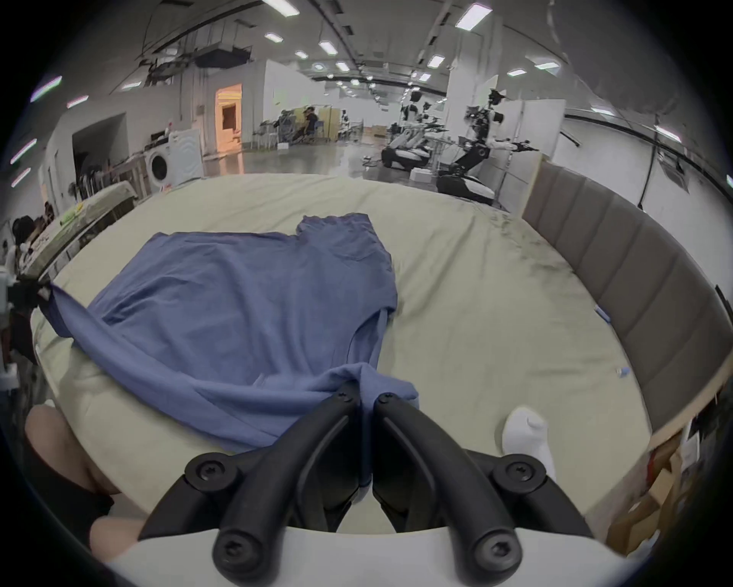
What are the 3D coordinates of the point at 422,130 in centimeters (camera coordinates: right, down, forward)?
(99.0, -286.6, 305.2)

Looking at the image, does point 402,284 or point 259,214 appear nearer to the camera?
point 402,284

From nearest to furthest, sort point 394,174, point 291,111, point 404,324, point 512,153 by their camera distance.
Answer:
point 404,324 < point 512,153 < point 394,174 < point 291,111

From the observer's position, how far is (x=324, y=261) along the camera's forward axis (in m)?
0.389

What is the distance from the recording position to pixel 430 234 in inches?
21.30

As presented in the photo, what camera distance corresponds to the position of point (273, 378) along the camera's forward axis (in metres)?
0.215

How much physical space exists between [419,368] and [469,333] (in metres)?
0.111

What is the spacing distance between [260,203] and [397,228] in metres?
0.426

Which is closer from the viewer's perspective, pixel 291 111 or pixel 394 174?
pixel 394 174

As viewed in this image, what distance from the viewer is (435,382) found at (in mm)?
246

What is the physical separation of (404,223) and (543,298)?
41.2 centimetres

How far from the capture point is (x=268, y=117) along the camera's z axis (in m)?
4.898

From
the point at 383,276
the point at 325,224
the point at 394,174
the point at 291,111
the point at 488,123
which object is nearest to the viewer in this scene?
the point at 383,276

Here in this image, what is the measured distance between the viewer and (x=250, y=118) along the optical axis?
4.728 m

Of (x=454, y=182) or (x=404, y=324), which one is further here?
(x=454, y=182)

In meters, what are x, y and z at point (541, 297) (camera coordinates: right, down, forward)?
(0.416, 0.008, 0.409)

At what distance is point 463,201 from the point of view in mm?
887

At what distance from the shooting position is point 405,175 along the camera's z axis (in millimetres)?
3218

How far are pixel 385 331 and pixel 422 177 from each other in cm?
332.3

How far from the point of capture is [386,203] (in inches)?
26.89

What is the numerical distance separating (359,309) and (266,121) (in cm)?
773.7

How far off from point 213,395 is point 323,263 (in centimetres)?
28.4

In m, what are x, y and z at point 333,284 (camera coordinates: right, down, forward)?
(-0.053, -0.014, 0.346)
